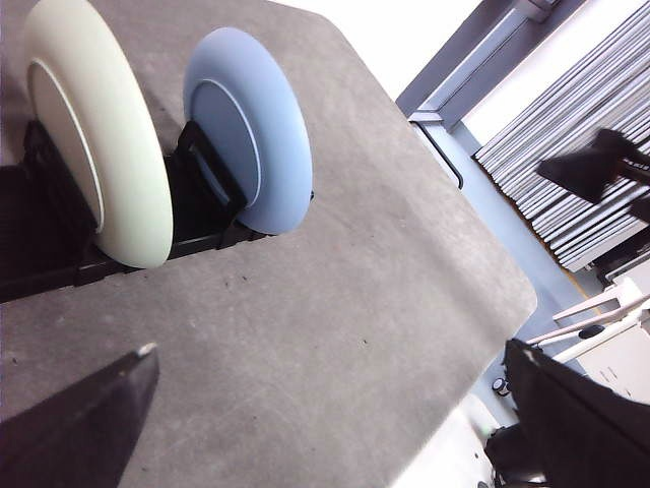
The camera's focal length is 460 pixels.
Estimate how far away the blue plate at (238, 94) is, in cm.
40.7
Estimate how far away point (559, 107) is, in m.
3.266
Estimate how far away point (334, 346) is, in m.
0.518
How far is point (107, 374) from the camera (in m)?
0.104
